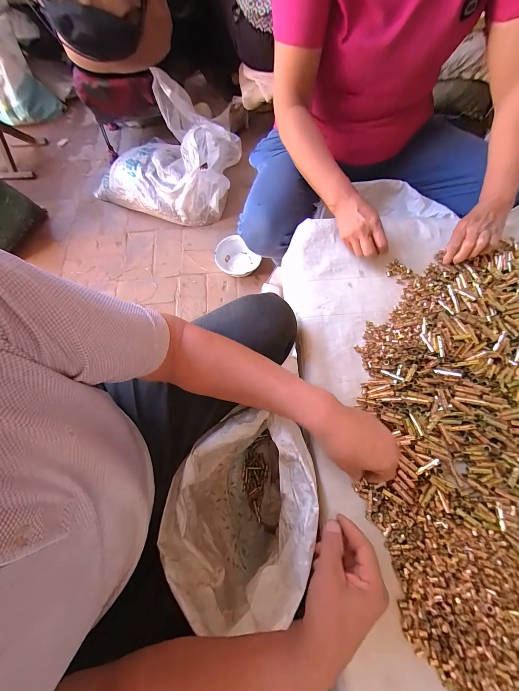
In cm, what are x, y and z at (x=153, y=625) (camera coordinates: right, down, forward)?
(-15.3, 40.2, 38.8)

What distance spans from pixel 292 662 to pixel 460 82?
1.976m

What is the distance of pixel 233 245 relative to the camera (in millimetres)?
1026

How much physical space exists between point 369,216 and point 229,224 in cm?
77.2

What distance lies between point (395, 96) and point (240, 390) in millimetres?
700

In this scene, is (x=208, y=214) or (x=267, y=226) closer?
(x=267, y=226)

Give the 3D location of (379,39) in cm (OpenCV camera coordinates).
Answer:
(21.7, -55.5, 48.8)

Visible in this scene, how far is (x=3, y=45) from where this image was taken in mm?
1043

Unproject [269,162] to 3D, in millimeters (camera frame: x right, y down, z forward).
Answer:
(25, -437, 642)

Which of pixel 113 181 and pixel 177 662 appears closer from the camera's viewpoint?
pixel 177 662

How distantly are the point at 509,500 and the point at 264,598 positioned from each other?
404mm

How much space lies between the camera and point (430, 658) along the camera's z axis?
356 millimetres

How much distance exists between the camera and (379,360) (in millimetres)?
487

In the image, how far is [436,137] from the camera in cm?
61.2

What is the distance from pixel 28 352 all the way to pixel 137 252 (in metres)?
0.979

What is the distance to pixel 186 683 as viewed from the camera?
0.275 m

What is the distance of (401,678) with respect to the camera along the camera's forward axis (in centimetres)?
35.0

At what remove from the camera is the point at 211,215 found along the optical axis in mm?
1113

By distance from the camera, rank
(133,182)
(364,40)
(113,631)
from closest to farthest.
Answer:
(113,631)
(364,40)
(133,182)

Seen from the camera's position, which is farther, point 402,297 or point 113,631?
point 402,297

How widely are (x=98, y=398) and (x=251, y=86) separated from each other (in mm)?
1385

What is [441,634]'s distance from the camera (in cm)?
36.2

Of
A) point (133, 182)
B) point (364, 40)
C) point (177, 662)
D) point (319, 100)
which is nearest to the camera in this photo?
point (177, 662)
